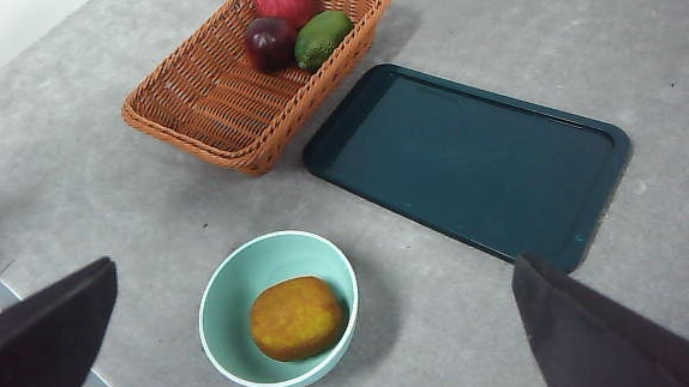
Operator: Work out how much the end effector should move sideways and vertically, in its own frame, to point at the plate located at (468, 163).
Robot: In the end effector's frame, pointing the fingers straight at the plate located at (468, 163) calls for a shift of 140 mm to the right and 124 mm down.
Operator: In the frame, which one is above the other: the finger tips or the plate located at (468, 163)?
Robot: The plate located at (468, 163) appears above the finger tips in the frame.
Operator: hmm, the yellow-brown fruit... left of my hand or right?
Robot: To center on the yellow-brown fruit, the arm must translate left.
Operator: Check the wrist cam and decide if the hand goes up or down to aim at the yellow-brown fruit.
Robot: To aim directly at the yellow-brown fruit, the end effector must shift, in its own camera frame, down.
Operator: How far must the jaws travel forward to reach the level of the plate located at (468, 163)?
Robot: Only counting the approach direction, the plate is forward of the fingertip plane by 349 mm.
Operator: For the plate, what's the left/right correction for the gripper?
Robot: Taken left-right from the claw, the plate is located 140 mm to the right.
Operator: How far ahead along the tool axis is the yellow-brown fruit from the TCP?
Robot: Counting only the direction the gripper points, the yellow-brown fruit is ahead of the jaw tips by 220 mm.
